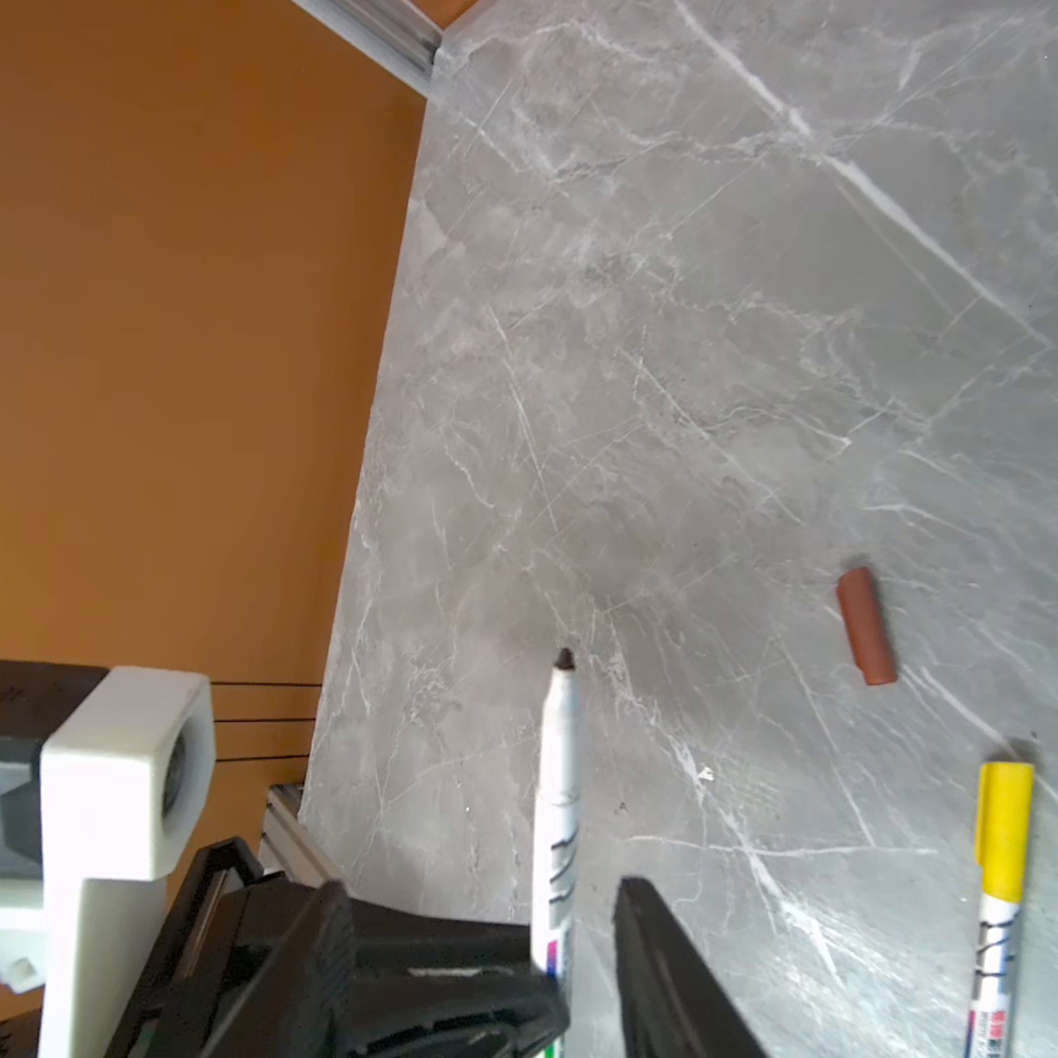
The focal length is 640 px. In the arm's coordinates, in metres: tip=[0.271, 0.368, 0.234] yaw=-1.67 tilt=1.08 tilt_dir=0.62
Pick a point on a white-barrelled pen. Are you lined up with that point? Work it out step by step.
White-barrelled pen: pixel (557, 815)
Where the gripper would land, going straight down: (948, 803)
Error right in the picture: about -0.026 m
Error up in the picture: about 0.007 m
Picture right, in the arm's axes = (cos(yaw), sin(yaw)) = (cos(-1.67), sin(-1.67)) = (-0.099, -0.995)
Picture up, in the arm's axes = (-sin(yaw), cos(yaw)) = (0.995, -0.099)
Move = error right * picture right + error up * picture up = -0.026 * (-0.099, -0.995) + 0.007 * (0.995, -0.099) = (0.010, 0.025) m
Goal = tip + move = (0.271, 0.368) + (0.010, 0.025) = (0.281, 0.393) m
Length of the move = sqrt(0.010^2 + 0.025^2) = 0.027 m
Lined up (within 0.02 m)? 0.027 >= 0.02, so no
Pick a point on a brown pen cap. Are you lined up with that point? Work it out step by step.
Brown pen cap: pixel (866, 624)
Where the gripper would land, going straight down: (948, 803)
Error right in the picture: about -0.013 m
Error up in the picture: about 0.061 m
Picture right, in the arm's axes = (cos(yaw), sin(yaw)) = (cos(-1.67), sin(-1.67)) = (-0.099, -0.995)
Picture up, in the arm's axes = (-sin(yaw), cos(yaw)) = (0.995, -0.099)
Move = error right * picture right + error up * picture up = -0.013 * (-0.099, -0.995) + 0.061 * (0.995, -0.099) = (0.062, 0.007) m
Goal = tip + move = (0.271, 0.368) + (0.062, 0.007) = (0.333, 0.375) m
Length of the move = sqrt(0.062^2 + 0.007^2) = 0.062 m
Lined up (within 0.02 m)? 0.062 >= 0.02, so no
